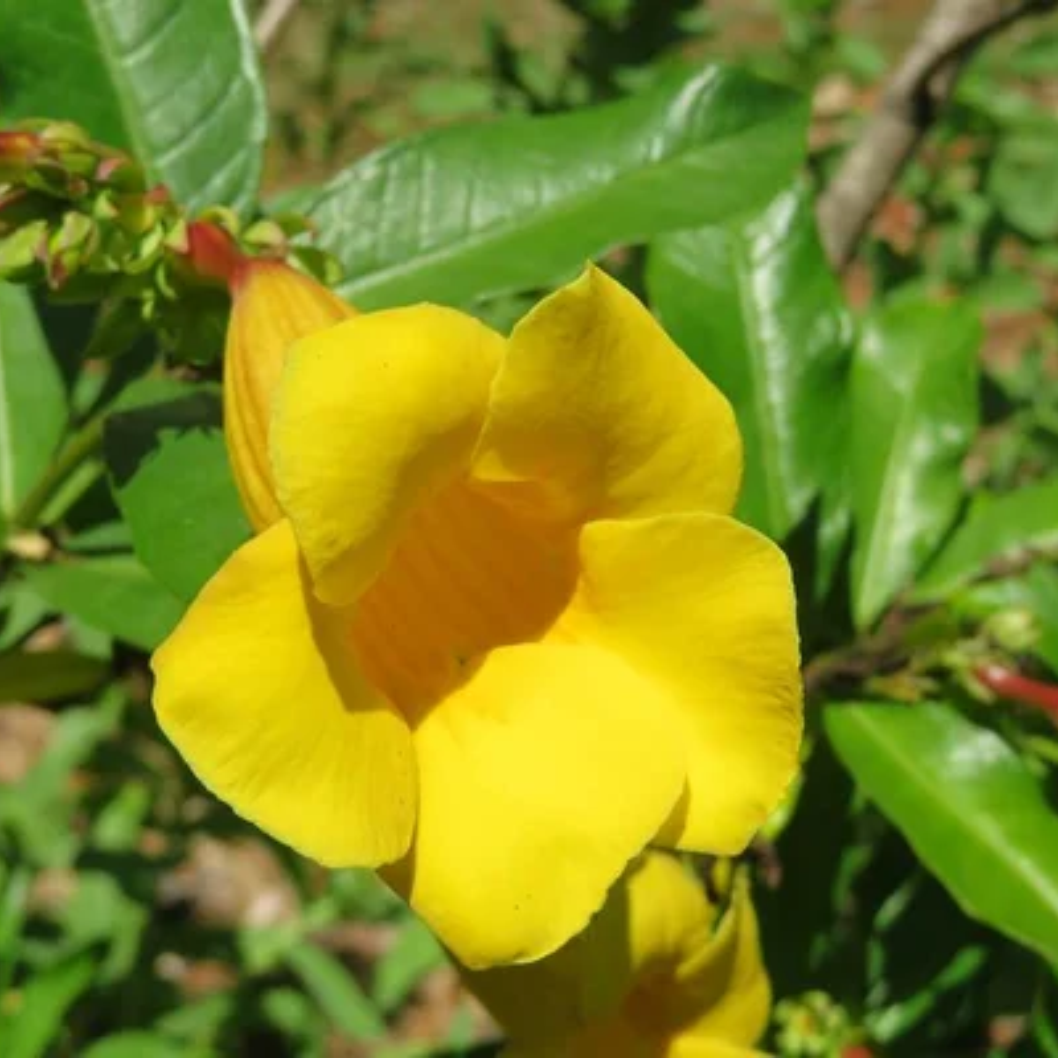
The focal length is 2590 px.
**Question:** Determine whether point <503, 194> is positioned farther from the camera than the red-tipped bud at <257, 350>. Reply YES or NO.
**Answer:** YES

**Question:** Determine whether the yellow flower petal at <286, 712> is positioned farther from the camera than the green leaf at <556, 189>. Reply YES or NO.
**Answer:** NO

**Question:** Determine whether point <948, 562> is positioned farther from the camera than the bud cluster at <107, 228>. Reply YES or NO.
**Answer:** YES

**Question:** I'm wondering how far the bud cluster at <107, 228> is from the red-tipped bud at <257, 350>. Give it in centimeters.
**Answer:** about 2.9 cm

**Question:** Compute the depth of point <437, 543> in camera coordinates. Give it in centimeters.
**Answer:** about 32.7 cm

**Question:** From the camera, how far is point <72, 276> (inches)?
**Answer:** about 12.2 in

